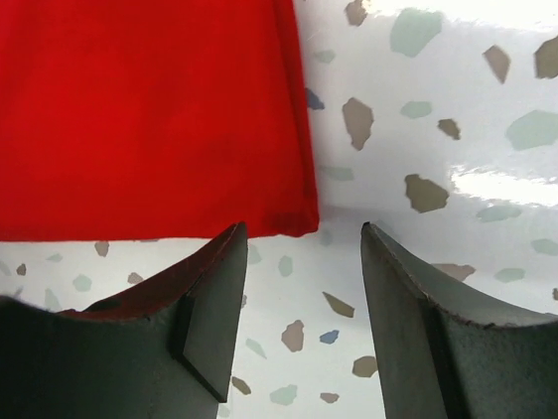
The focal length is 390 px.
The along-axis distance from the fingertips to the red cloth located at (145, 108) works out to 0.052 m.
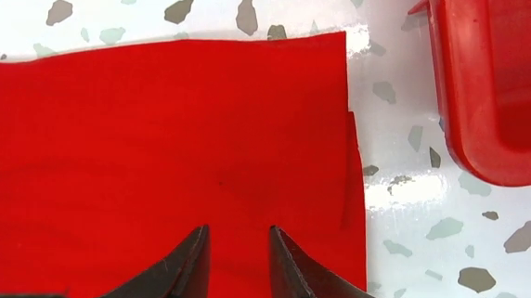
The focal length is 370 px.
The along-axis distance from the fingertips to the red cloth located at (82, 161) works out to 0.085 m.
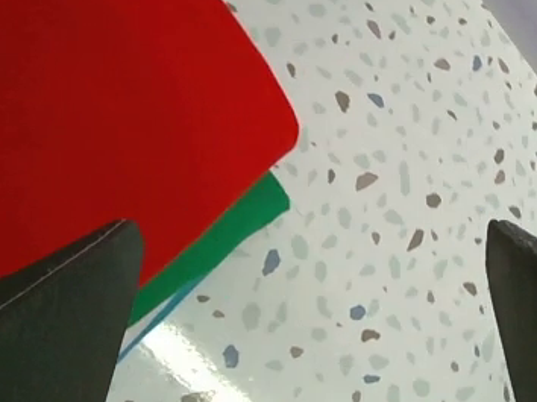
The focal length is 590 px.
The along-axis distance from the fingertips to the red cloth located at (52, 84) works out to 0.156 m.
